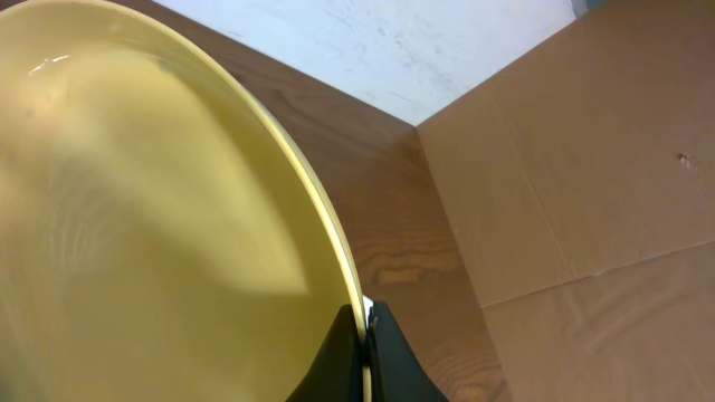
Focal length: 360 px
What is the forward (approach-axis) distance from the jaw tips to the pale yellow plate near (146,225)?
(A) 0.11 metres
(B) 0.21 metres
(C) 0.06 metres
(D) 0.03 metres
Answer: D
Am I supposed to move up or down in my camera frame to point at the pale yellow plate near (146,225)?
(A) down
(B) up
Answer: B
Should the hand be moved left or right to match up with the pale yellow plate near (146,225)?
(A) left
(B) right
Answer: A
